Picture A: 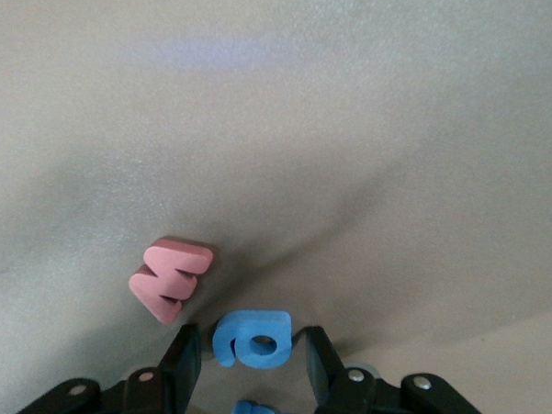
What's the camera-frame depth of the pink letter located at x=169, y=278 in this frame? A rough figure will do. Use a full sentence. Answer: The camera is separated from the pink letter located at x=169, y=278 by 14 cm.
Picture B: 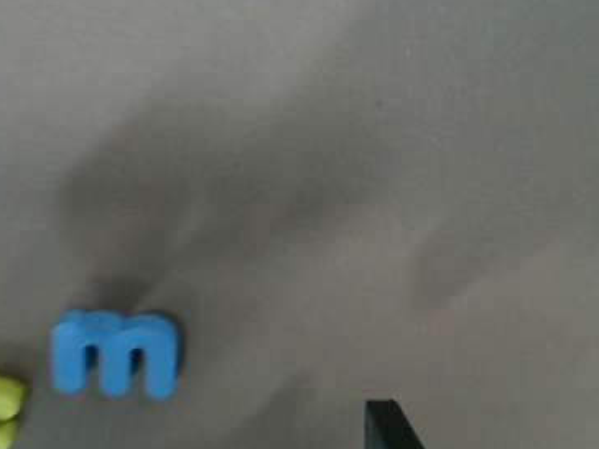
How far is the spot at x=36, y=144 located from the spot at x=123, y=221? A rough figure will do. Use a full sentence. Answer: The straight-line distance between the spot at x=36, y=144 and the spot at x=123, y=221 is 3 cm.
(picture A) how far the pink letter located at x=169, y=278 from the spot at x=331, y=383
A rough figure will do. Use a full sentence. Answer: Between the pink letter located at x=169, y=278 and the spot at x=331, y=383, the distance is 7 cm.
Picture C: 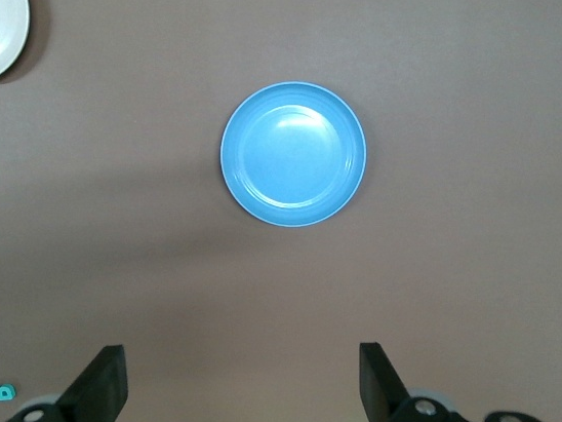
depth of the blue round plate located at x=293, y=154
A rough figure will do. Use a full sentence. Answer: In camera coordinates, the blue round plate located at x=293, y=154 has a depth of 56 cm.
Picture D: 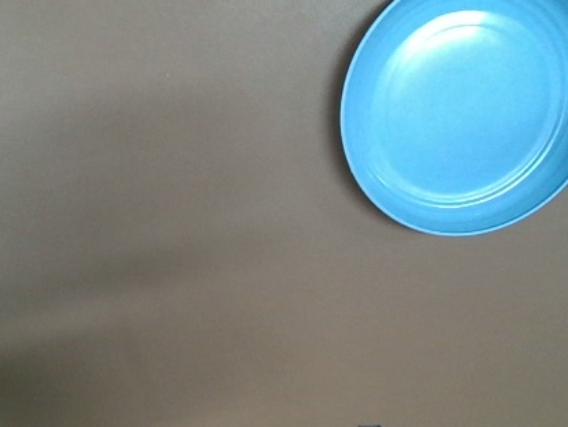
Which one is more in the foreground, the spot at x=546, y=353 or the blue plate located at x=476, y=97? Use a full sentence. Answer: Measured from the camera, the closer of the spot at x=546, y=353 and the blue plate located at x=476, y=97 is the blue plate located at x=476, y=97.
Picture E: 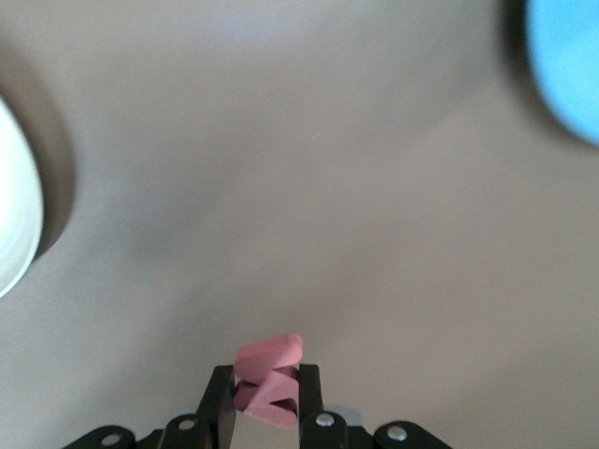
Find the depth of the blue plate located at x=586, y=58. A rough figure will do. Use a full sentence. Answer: Relative to the camera, the blue plate located at x=586, y=58 sits at a depth of 26 cm.
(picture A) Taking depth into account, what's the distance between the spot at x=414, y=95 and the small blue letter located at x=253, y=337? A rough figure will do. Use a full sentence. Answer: The straight-line distance between the spot at x=414, y=95 and the small blue letter located at x=253, y=337 is 11 cm.
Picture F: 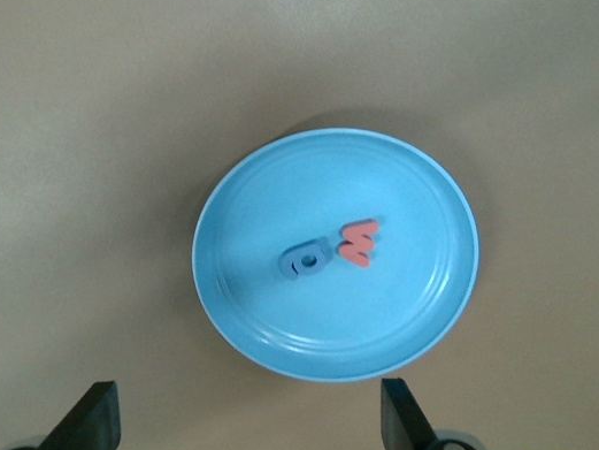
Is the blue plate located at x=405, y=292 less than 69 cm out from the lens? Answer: Yes
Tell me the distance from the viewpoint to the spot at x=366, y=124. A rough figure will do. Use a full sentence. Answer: The spot at x=366, y=124 is at a depth of 30 cm.
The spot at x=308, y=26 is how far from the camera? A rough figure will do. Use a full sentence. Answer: From where the picture was taken, the spot at x=308, y=26 is about 27 cm away.
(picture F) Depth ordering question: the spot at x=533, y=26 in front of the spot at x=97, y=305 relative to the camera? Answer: Yes
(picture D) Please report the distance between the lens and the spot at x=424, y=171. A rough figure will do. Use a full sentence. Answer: The range from the camera to the spot at x=424, y=171 is 43 cm.
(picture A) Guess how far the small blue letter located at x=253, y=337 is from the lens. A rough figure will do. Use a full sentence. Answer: The distance between the lens and the small blue letter located at x=253, y=337 is 15 cm.
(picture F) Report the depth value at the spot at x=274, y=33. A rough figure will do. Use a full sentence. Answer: The distance from the camera to the spot at x=274, y=33 is 27 cm.
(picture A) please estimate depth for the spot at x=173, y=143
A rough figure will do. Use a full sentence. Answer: The camera is separated from the spot at x=173, y=143 by 13 cm.
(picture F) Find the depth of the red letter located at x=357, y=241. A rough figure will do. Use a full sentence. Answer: Measured from the camera, the red letter located at x=357, y=241 is 32 cm away.
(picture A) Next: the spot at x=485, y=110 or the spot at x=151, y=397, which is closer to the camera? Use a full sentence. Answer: The nearer to the camera, of the spot at x=485, y=110 and the spot at x=151, y=397, is the spot at x=151, y=397.
